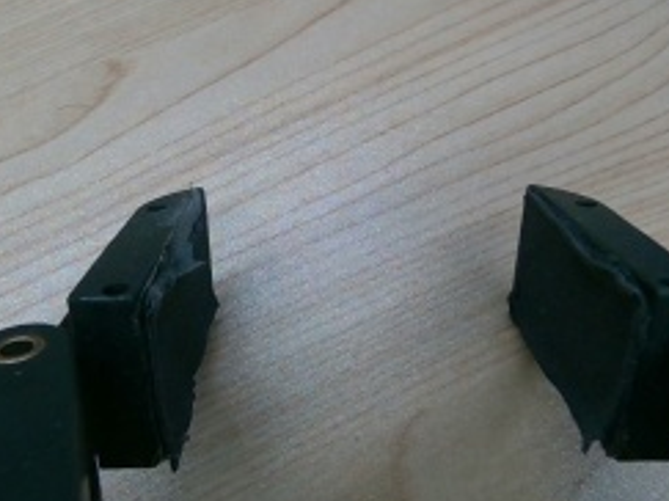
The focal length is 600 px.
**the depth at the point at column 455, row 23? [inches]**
5.5

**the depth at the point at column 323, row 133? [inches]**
5.0

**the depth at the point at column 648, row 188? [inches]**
4.8

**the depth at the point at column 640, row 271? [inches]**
2.7

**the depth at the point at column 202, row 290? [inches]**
3.6

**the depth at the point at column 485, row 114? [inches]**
5.1

